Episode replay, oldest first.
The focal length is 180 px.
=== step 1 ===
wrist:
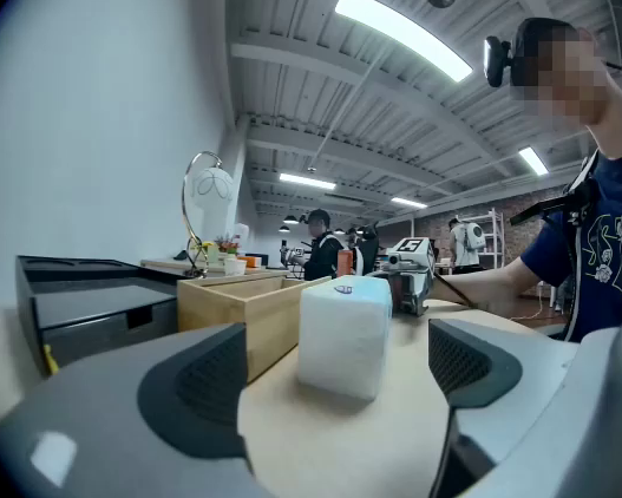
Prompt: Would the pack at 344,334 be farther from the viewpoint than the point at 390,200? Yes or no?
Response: no

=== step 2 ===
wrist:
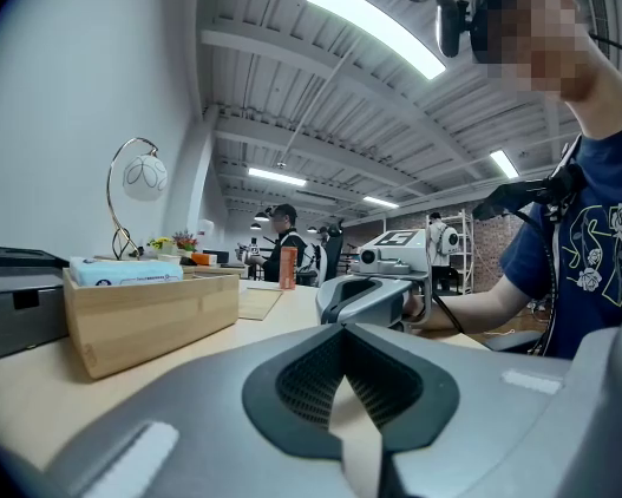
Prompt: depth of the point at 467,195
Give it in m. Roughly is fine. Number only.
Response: 3.3

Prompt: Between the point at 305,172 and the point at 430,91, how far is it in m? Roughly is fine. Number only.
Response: 3.1

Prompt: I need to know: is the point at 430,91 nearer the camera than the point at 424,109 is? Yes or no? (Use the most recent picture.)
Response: yes

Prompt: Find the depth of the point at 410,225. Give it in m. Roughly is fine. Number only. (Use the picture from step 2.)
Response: 4.4

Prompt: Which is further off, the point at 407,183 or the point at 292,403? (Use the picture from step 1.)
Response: point at 407,183

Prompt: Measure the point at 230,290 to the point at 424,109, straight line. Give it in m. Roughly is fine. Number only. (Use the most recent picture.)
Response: 3.0

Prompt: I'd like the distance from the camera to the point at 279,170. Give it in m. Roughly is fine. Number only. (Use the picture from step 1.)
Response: 4.1

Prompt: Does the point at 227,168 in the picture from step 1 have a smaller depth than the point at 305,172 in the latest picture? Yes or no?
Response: yes

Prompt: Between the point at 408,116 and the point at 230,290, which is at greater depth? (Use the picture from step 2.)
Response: point at 408,116

